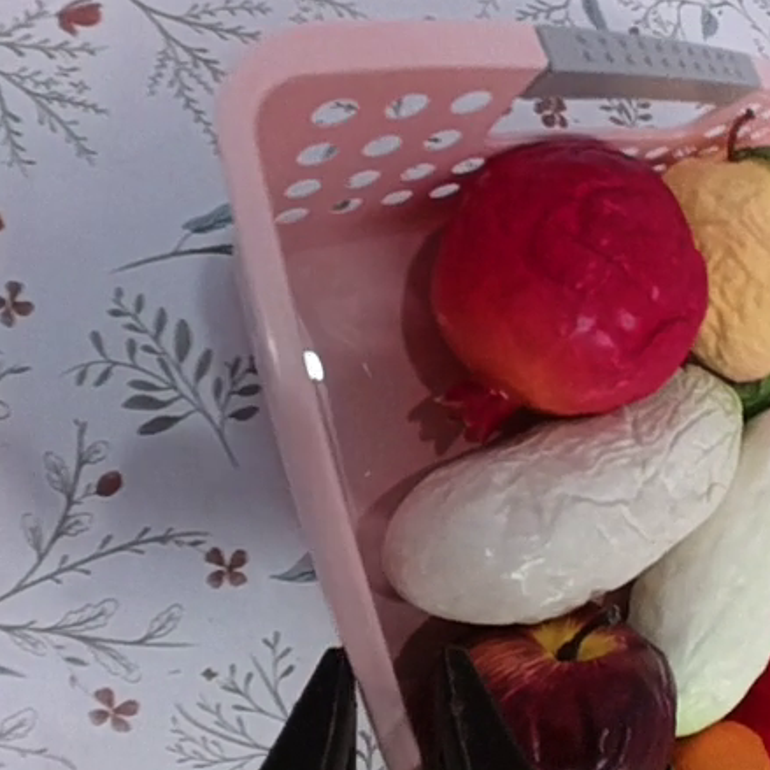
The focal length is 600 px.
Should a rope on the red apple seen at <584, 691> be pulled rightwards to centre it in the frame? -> no
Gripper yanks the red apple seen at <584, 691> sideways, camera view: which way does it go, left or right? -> left
